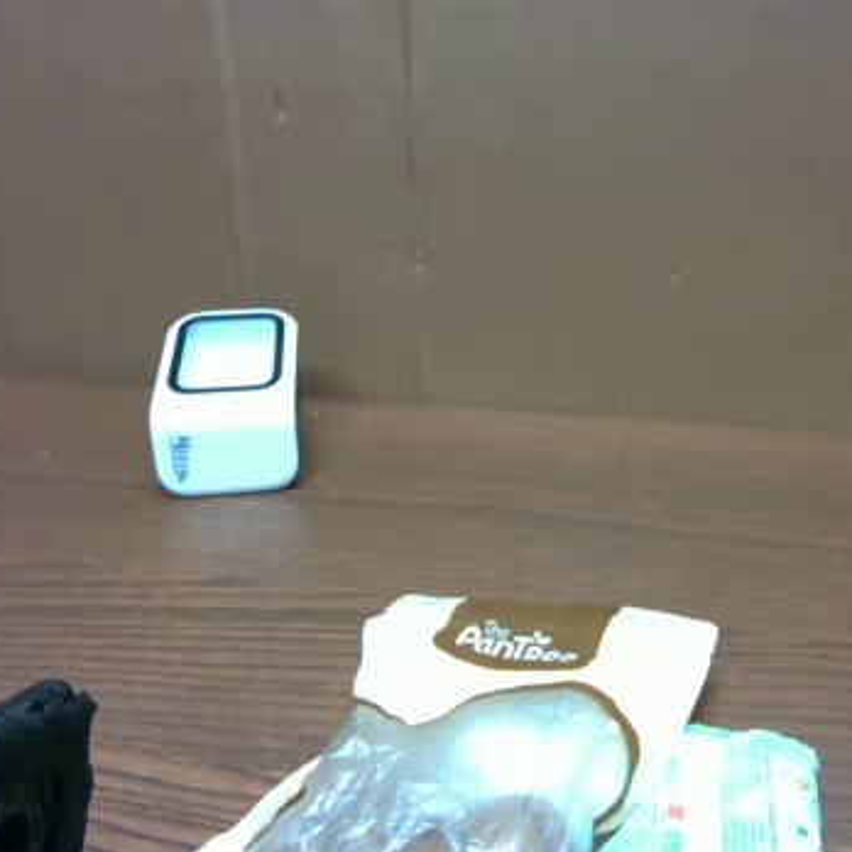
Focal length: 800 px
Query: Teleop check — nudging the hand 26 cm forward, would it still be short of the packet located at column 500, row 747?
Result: no
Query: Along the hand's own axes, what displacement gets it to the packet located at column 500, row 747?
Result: 0.3 cm to the left, 13.8 cm down and 13.1 cm forward
